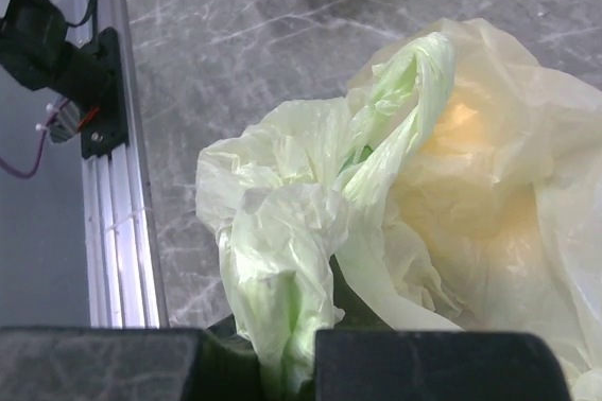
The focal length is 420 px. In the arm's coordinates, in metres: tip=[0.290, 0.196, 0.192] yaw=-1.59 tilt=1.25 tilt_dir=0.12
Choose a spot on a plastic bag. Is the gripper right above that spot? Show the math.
Plastic bag: at (528, 198)
Spot straight below the gripper: (314, 256)
Error right in the picture ≈ 0.076 m
Error up in the picture ≈ 0.040 m
Picture right, in the arm's axes = (cos(yaw), sin(yaw)) = (cos(-1.59), sin(-1.59)) = (-0.019, -1.000)
Picture up, in the arm's axes = (-sin(yaw), cos(yaw)) = (1.000, -0.019)
Move = error right * picture right + error up * picture up = 0.076 * (-0.019, -1.000) + 0.040 * (1.000, -0.019) = (0.039, -0.077) m
New position = tip + move = (0.290, 0.196) + (0.039, -0.077) = (0.329, 0.119) m
Distance to move = sqrt(0.039^2 + (-0.077)^2) = 0.086 m
Lined up (within 0.02 m)? 0.086 >= 0.02, so no
